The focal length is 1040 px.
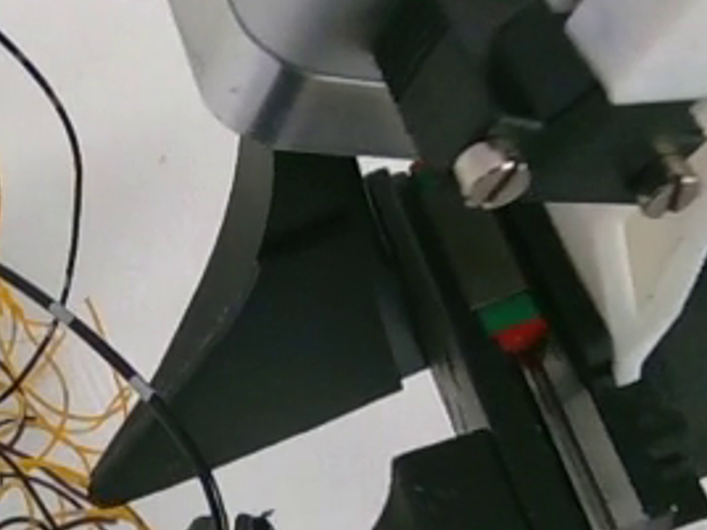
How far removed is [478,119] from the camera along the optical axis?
0.092 metres

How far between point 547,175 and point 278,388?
11.6 centimetres

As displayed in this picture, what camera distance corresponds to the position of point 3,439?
0.329m

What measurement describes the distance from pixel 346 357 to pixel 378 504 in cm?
22.2

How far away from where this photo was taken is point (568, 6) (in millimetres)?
94

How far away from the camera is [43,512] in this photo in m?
0.329

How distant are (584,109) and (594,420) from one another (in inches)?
1.89

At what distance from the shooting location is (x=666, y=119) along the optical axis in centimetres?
10.0

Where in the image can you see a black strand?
(3, 278)

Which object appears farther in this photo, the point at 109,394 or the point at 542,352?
the point at 109,394

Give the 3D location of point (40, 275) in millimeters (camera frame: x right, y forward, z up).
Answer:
(-109, 352, -3)

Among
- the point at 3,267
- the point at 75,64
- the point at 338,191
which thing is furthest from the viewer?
the point at 75,64

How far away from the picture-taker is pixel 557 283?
5.30 inches

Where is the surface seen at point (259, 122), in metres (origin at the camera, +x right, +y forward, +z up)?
(-0.010, 0.111, 0.015)

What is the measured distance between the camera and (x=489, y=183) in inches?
3.77

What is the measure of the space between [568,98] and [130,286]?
0.972ft

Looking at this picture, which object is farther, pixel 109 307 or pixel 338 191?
pixel 109 307

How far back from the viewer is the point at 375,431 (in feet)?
1.374
